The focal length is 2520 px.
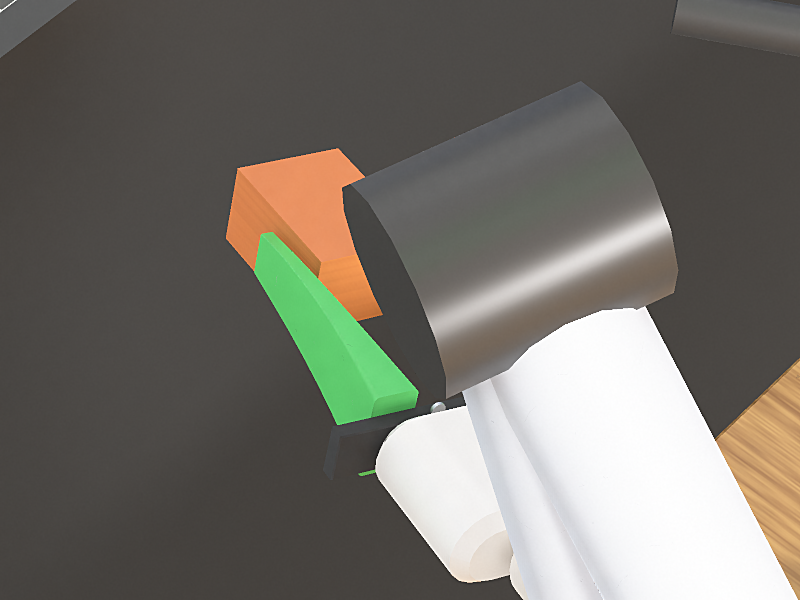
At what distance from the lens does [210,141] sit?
3.811 ft

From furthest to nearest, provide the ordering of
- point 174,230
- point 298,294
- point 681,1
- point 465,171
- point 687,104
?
point 687,104 → point 174,230 → point 681,1 → point 298,294 → point 465,171

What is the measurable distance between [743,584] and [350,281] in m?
0.256

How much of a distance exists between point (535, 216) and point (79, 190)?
554 millimetres

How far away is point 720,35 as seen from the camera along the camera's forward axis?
108.7cm

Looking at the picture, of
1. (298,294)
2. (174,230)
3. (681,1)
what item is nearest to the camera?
(298,294)

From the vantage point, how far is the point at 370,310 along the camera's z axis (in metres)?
0.864

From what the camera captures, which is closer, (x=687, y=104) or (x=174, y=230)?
(x=174, y=230)

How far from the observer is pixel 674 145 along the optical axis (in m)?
1.496

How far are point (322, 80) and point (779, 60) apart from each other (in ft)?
1.418

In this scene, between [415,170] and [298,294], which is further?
[298,294]

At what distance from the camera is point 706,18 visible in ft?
3.554

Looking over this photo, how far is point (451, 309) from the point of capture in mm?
583

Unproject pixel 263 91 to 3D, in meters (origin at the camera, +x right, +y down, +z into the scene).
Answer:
(-0.064, -0.097, 1.170)

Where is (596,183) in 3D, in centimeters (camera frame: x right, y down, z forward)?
(4.6, -2.7, 58.9)

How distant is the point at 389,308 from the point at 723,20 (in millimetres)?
497

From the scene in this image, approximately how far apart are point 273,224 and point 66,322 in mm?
321

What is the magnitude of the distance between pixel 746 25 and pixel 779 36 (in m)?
0.015

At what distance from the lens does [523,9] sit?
4.246 ft

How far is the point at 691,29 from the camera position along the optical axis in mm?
1087

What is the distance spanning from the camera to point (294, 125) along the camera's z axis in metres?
1.203

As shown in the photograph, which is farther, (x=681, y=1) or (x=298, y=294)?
(x=681, y=1)

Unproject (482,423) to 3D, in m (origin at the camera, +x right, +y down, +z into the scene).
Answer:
(0.021, 0.031, 0.628)
